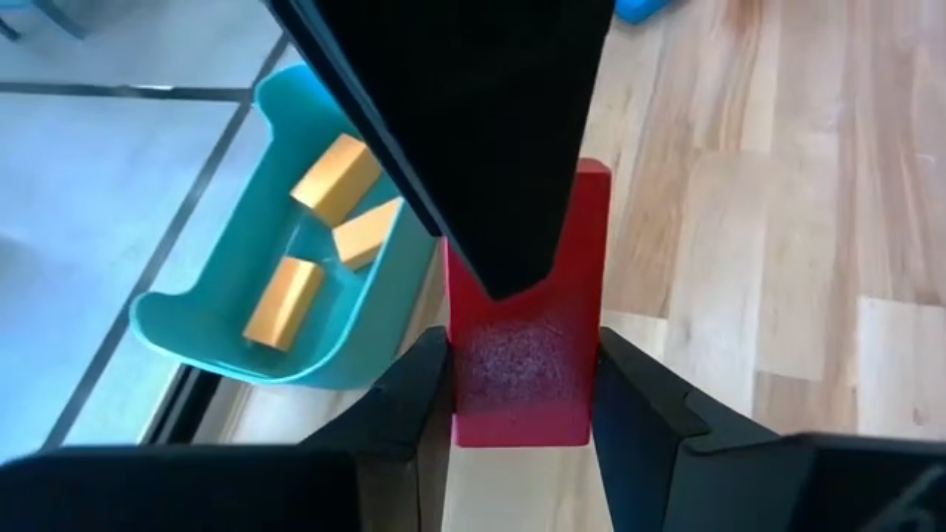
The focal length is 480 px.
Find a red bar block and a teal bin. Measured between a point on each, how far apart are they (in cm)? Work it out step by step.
Red bar block: at (521, 343), depth ≈ 9.0 cm
Teal bin: at (223, 316), depth ≈ 31.2 cm
Difference in the image plane ≈ 17.5 cm
Depth difference = 31.2 − 9.0 = 22.2 cm
Straight-line distance = √(difference in the image plane² + depth difference²) = √(17.5² + 22.2²) = 28.3 cm
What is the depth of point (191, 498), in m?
0.035
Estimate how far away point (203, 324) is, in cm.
29.9
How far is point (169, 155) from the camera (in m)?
1.946
